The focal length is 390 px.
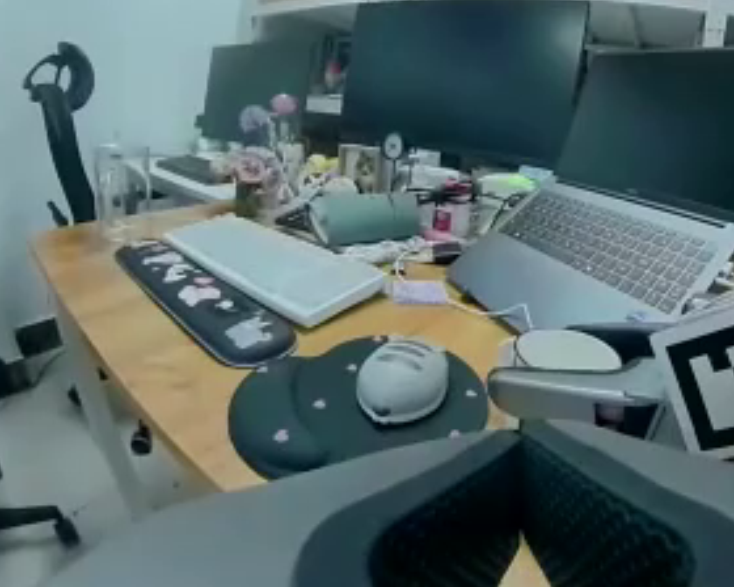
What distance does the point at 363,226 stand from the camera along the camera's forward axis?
0.692m

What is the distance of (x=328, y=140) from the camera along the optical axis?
171.8 centimetres

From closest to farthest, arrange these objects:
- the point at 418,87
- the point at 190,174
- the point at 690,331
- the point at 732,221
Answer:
the point at 690,331, the point at 732,221, the point at 418,87, the point at 190,174

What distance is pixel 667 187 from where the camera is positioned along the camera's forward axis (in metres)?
0.389

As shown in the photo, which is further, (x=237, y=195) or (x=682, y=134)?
(x=237, y=195)

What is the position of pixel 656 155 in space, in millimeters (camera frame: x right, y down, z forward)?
(376, -182, 405)

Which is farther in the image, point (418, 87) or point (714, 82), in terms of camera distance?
point (418, 87)

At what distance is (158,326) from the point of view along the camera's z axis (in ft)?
1.522

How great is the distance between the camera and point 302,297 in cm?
49.1

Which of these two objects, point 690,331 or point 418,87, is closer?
point 690,331

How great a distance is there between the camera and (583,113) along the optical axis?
0.541 m

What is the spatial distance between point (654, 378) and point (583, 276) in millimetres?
297

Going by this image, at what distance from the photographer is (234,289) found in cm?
52.5

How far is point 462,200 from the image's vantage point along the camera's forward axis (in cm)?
74.0

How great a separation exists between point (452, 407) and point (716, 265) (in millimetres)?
307

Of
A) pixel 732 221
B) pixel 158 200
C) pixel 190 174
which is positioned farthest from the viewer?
pixel 158 200

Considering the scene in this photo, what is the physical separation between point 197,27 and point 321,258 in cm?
171.3

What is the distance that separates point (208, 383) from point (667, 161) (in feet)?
1.912

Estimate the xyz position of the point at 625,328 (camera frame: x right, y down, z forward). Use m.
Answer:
(0.186, 0.032, 0.250)

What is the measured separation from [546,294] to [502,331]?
7.2 cm

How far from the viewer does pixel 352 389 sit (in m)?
0.361

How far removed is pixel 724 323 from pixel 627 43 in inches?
64.07

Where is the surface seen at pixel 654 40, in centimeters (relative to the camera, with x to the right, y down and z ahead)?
(95.8, -90.7, 96.0)
